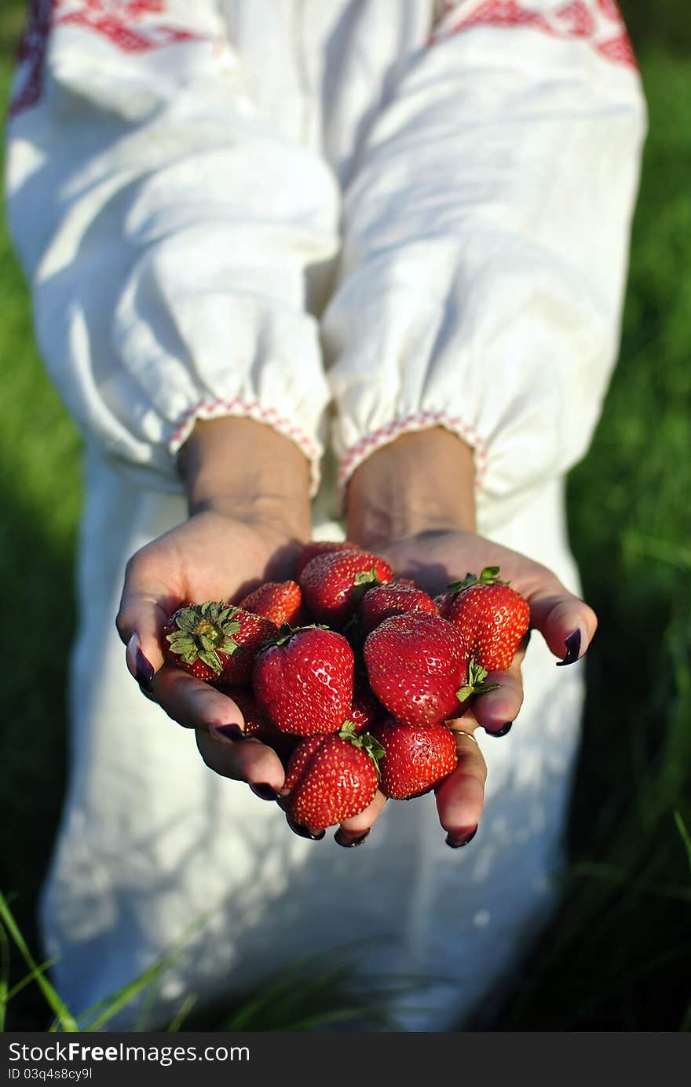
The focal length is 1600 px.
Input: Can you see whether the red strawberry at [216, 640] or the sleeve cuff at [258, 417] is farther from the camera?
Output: sleeve cuff
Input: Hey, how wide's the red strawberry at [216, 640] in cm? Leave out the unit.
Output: 4.0
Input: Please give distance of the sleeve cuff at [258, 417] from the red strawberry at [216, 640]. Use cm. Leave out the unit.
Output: 17.5
